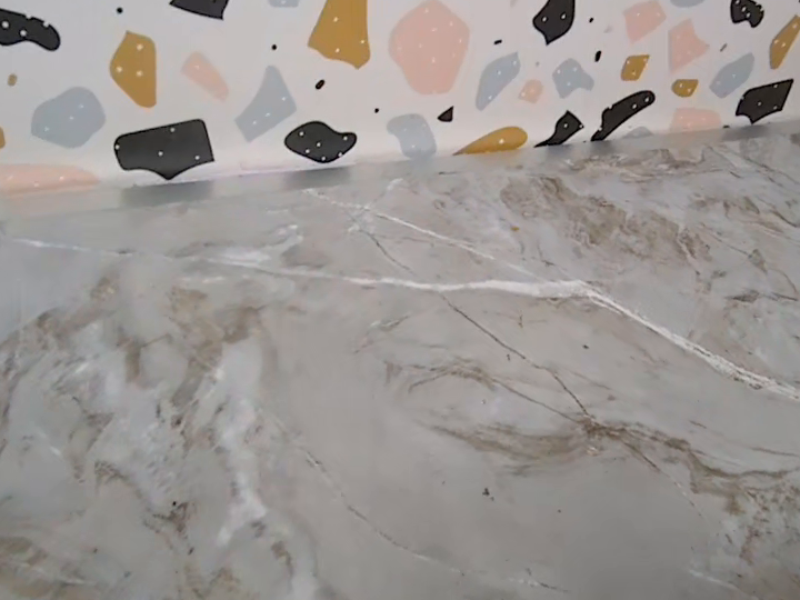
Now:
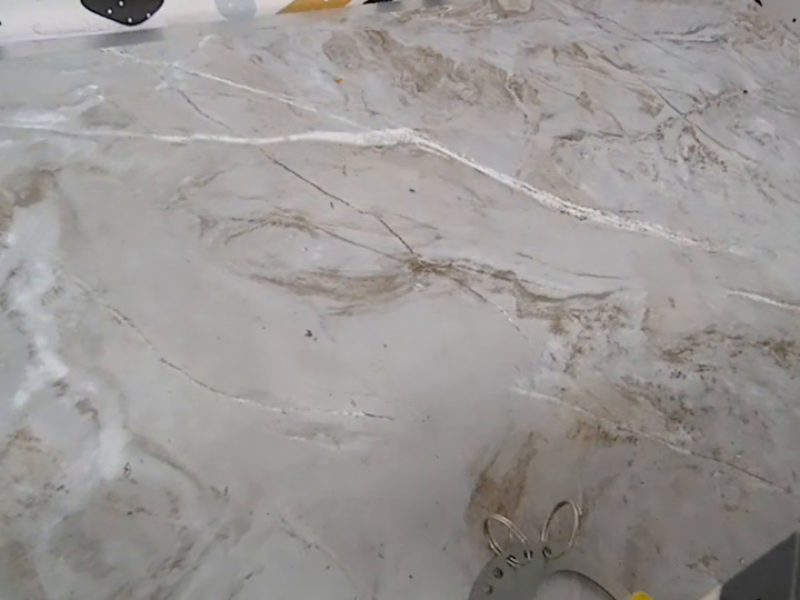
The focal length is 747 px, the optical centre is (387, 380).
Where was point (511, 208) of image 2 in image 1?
[683, 371]
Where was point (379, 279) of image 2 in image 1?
[553, 439]
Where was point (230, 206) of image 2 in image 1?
[414, 353]
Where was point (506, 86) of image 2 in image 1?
[677, 240]
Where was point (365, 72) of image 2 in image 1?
[540, 221]
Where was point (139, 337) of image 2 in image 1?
[330, 483]
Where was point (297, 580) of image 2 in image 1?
out of view
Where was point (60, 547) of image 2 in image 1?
out of view
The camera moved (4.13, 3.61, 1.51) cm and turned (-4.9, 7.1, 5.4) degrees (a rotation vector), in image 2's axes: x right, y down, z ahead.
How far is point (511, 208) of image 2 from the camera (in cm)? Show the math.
In image 1: (683, 371)
Lens distortion: small, but non-square pixels can throw off triangulation
Depth ≈ 42.1 cm
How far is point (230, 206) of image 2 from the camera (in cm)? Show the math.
In image 1: (414, 353)
Lens distortion: small, but non-square pixels can throw off triangulation
Depth ≈ 37.4 cm
